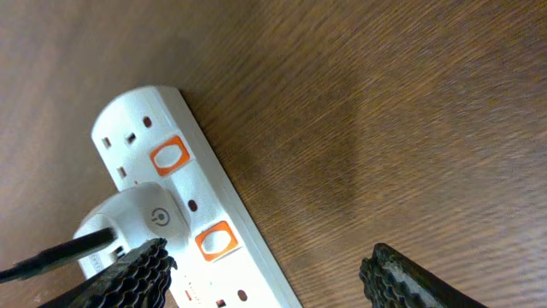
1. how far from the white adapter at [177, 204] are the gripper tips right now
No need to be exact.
Around 0.08 meters.
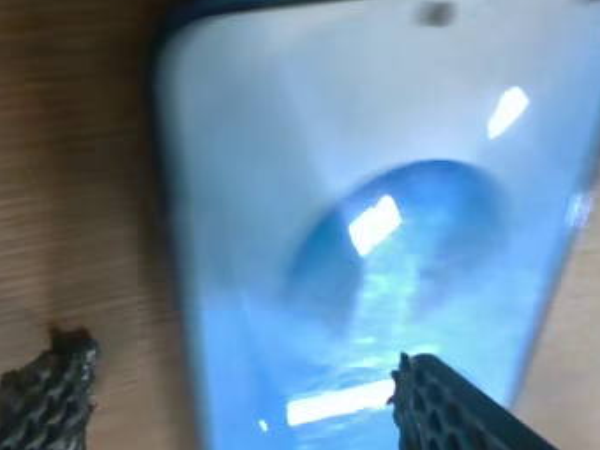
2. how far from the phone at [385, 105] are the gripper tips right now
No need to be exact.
Around 0.05 meters.
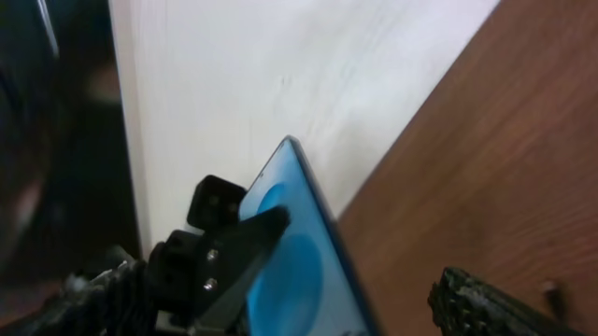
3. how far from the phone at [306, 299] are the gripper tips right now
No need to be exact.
Around 0.05 meters.
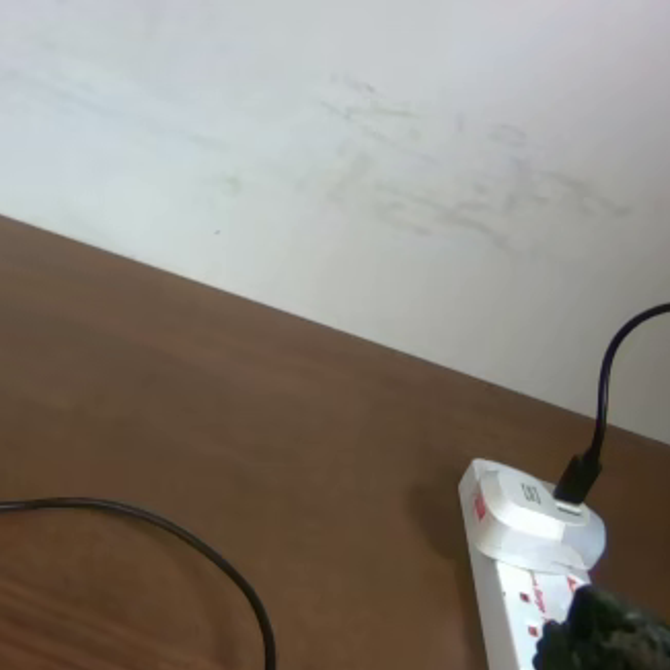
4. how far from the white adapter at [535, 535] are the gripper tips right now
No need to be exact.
Around 0.30 meters.
